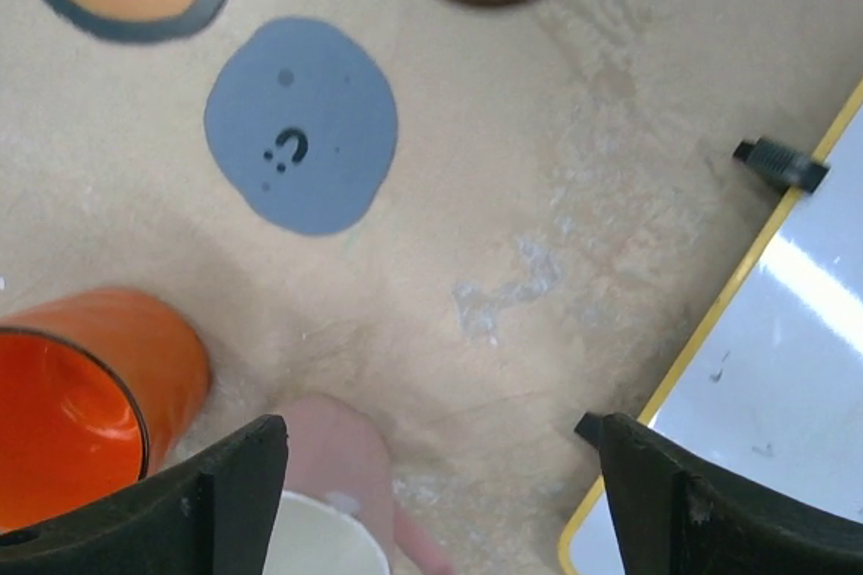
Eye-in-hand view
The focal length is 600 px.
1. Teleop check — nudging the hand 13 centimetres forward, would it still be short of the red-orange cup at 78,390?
No.
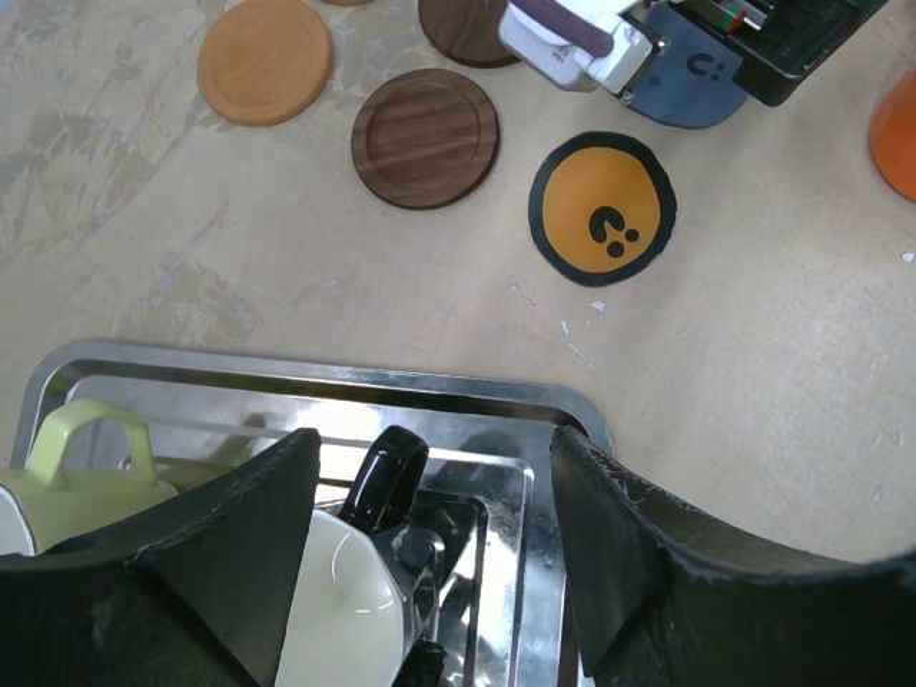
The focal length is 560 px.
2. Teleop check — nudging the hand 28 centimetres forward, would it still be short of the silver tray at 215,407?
No.
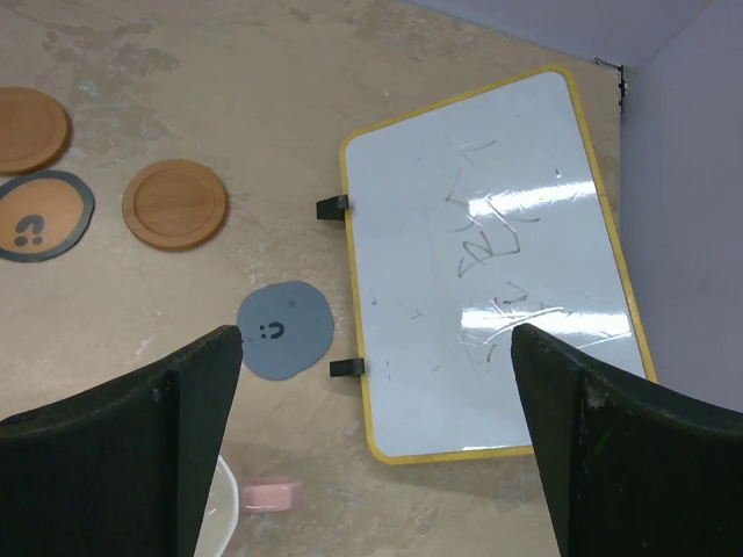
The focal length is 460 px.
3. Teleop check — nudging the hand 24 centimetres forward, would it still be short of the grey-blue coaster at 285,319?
No.
